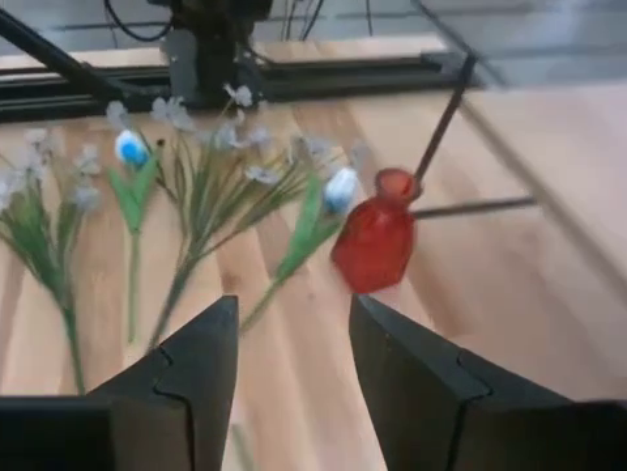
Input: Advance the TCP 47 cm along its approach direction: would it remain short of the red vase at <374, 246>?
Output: no
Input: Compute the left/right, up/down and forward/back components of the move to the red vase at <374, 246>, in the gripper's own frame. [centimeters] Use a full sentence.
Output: The hand-frame displacement from the fingertips to the red vase at <374, 246> is 8.8 cm to the right, 7.4 cm down and 23.0 cm forward.
